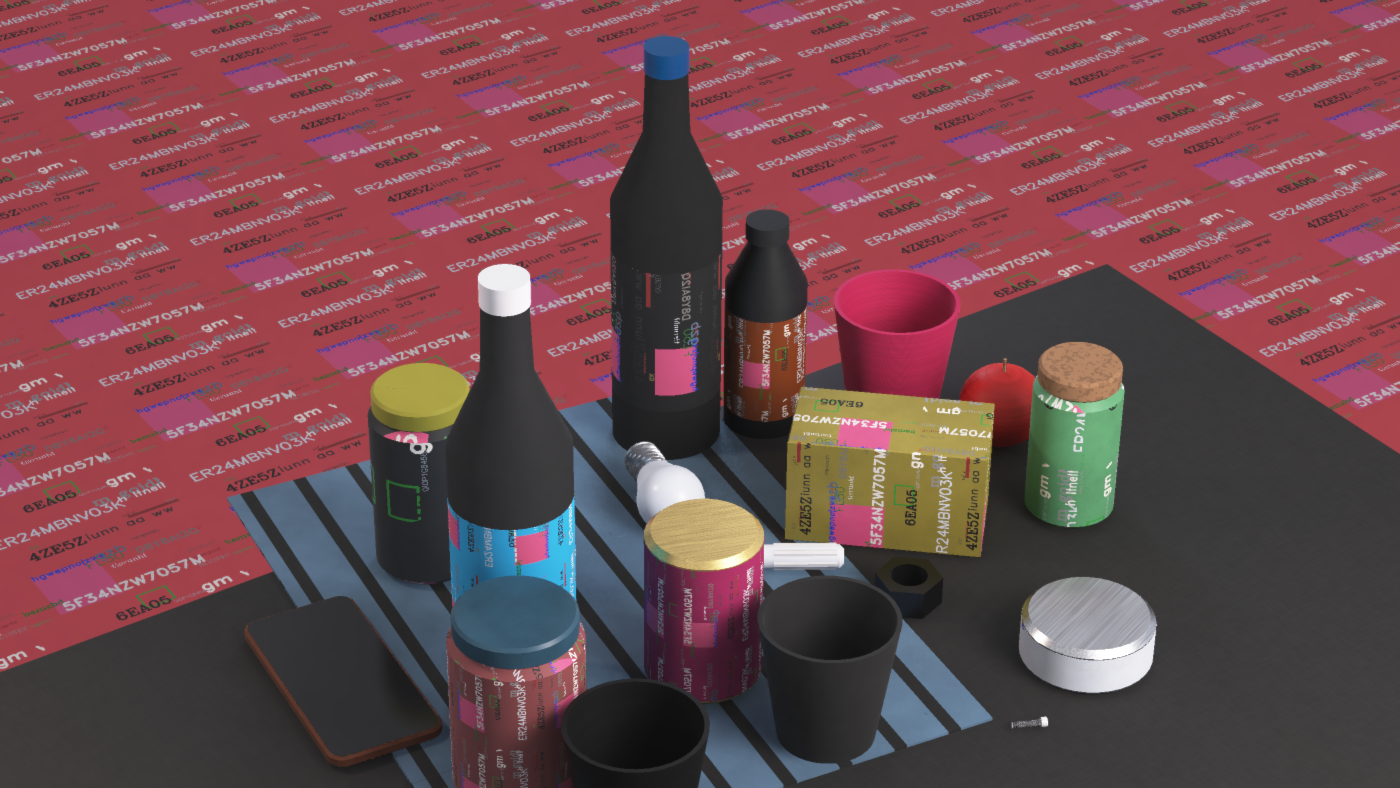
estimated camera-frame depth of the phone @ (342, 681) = 1.95 m
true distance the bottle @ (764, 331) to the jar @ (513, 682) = 0.44 m
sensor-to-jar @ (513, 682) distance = 1.79 m
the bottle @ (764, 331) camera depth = 2.15 m
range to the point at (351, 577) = 2.06 m
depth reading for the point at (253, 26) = 4.77 m
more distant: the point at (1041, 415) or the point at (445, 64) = the point at (445, 64)
